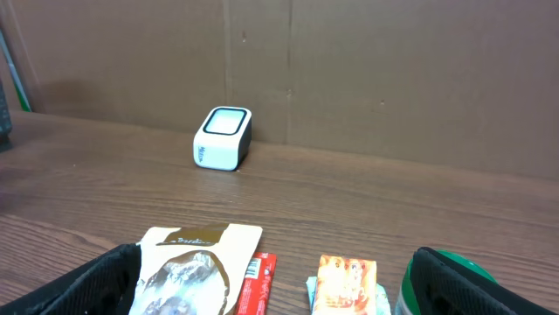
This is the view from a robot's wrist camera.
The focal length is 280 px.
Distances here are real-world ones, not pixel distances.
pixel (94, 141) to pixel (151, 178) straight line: 0.26 m.
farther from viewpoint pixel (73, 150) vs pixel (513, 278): Pixel (73, 150).
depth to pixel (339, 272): 0.25 m.
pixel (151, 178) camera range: 0.50 m.
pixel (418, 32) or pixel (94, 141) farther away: Pixel (94, 141).
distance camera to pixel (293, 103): 0.62 m.
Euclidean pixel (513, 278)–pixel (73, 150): 0.78 m.
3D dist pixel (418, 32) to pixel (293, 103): 0.27 m.
